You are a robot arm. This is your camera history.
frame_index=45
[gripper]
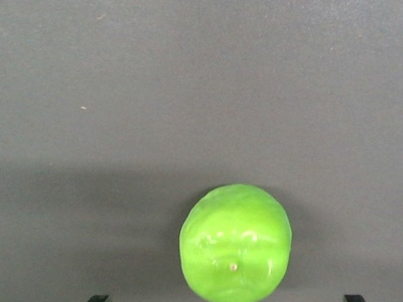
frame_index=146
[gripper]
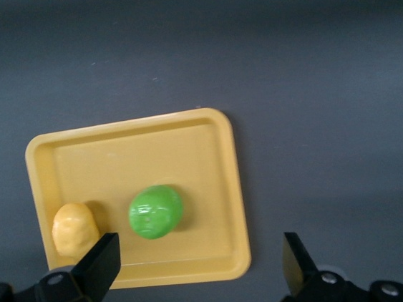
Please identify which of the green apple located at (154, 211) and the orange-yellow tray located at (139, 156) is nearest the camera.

The green apple.

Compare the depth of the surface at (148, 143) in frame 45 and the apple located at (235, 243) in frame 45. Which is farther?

The surface at (148, 143) in frame 45.

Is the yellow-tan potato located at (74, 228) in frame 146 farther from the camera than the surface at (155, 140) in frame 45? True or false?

True.

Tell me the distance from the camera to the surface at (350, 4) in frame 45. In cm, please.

About 26.3cm.

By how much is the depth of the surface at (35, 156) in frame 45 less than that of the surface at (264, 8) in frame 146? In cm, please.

9.0cm.

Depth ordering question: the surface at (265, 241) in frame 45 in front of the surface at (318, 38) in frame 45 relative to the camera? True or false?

True.

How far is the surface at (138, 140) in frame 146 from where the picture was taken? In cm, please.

About 44.6cm.

